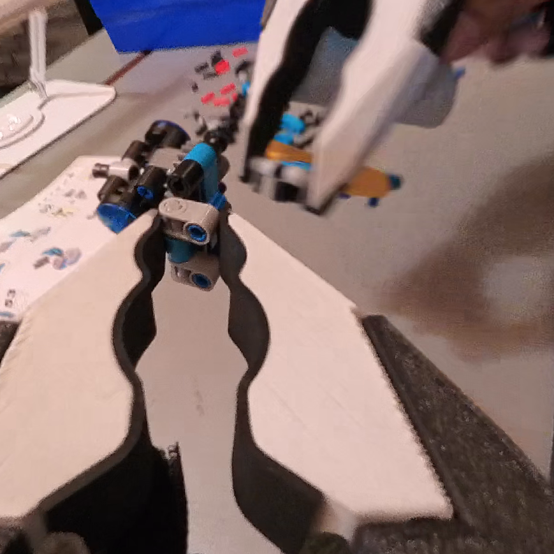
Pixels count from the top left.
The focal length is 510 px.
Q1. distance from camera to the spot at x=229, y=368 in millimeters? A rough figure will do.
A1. 261 millimeters.

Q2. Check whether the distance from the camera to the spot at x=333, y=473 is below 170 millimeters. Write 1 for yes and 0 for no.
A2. 1

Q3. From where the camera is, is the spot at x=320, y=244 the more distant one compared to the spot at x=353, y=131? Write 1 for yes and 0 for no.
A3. 1

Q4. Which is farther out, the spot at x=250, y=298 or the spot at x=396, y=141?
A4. The spot at x=396, y=141.

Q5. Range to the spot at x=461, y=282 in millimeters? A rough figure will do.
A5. 275 millimeters.

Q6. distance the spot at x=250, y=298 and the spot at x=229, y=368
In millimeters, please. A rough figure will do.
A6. 164 millimeters.

